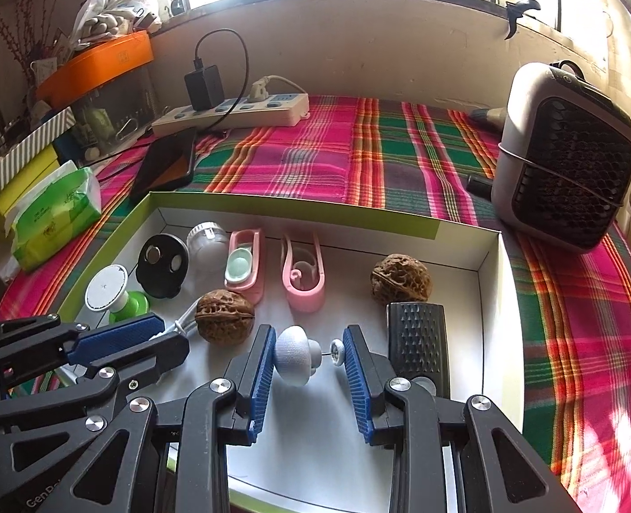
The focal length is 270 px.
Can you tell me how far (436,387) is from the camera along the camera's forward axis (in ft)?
0.299

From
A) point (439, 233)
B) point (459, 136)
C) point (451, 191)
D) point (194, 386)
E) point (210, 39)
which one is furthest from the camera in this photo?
point (210, 39)

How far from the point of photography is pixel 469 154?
0.851 ft

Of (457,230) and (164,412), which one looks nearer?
(164,412)

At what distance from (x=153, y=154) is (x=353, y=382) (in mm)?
349

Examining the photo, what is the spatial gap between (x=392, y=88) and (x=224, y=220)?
0.389 m

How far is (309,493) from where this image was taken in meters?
0.083

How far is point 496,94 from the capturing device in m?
0.330

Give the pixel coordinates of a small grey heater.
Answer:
(565, 158)

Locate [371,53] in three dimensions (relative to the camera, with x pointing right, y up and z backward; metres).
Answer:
(0.095, 0.334, -0.352)

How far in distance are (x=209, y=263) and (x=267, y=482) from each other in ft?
0.402

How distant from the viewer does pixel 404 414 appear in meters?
0.064

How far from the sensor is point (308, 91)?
0.425 metres

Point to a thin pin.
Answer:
[326,354]

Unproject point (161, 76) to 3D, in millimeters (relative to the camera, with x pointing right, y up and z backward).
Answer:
(-319, 383, -416)

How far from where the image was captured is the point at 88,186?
0.209m

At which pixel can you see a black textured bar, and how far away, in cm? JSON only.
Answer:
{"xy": [416, 343], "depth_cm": 10.4}

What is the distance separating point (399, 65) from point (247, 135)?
0.282 meters

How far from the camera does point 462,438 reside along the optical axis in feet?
0.197

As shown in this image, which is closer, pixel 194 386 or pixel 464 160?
pixel 194 386
